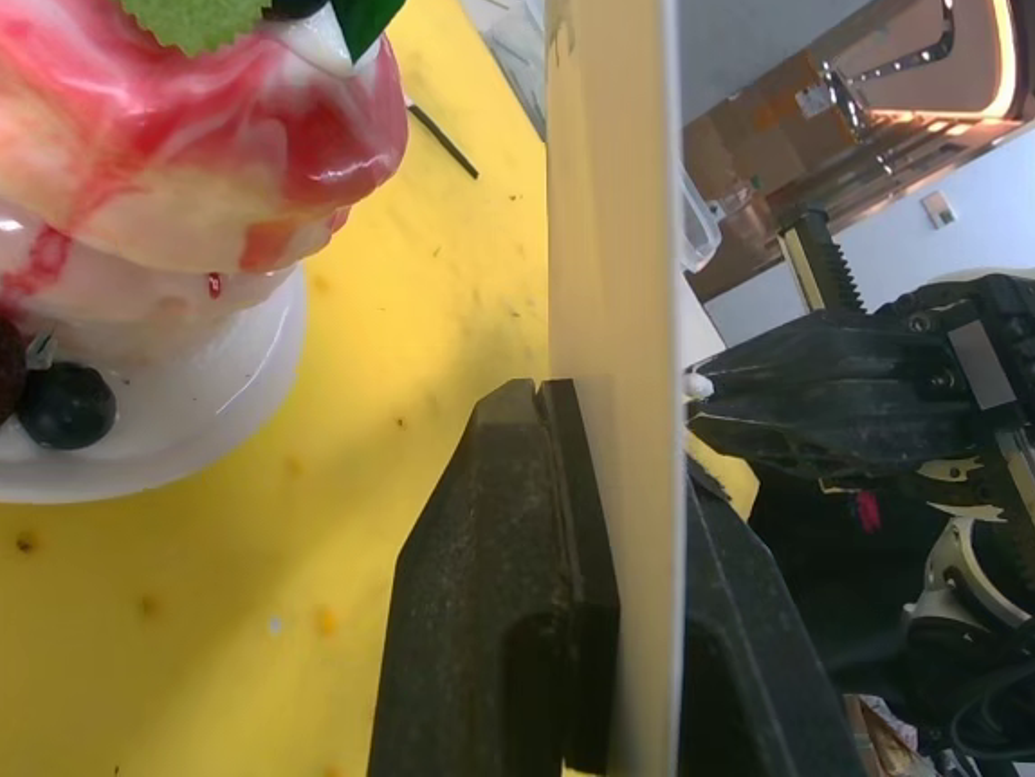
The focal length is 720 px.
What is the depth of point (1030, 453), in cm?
14.9
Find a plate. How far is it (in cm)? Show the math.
Pixel: (188, 411)
Opposite edges: (107, 376), (162, 483)
Apparent size = sqrt((162 - 107)^2 + (483 - 376)^2) = 120 px
Physical size: about 2.1 cm
Distance = focal length * physical size / apparent size = 720 * 2.1 / 120 = 12.6 cm
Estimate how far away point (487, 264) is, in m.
0.30
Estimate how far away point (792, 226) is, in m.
0.20
